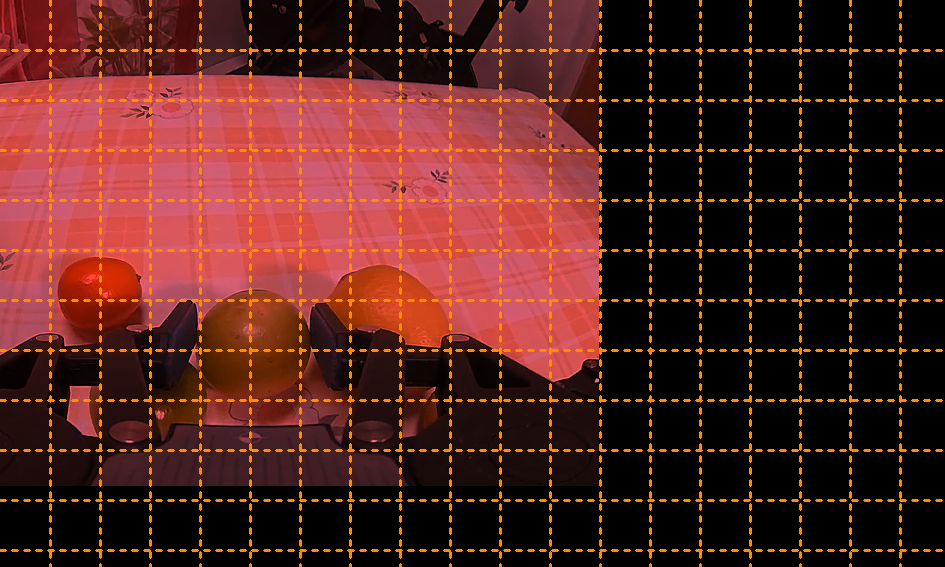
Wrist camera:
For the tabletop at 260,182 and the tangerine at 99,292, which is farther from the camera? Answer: The tabletop.
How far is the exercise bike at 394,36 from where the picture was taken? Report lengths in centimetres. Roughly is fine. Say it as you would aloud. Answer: One hundred seven centimetres.
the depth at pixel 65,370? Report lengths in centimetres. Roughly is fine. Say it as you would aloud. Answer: Eight centimetres.
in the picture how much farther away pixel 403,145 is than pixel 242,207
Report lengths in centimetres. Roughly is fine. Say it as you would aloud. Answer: Nine centimetres.
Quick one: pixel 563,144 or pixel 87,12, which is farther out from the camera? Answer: Pixel 87,12.
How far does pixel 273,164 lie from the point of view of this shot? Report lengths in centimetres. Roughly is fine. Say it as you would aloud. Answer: Thirty centimetres.
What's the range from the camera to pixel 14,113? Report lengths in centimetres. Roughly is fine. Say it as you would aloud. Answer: Twenty-nine centimetres.
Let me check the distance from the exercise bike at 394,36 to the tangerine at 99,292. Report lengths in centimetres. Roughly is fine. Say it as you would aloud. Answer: One hundred sixteen centimetres.
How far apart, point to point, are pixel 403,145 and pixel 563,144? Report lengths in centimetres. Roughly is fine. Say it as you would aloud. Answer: Twenty-six centimetres.
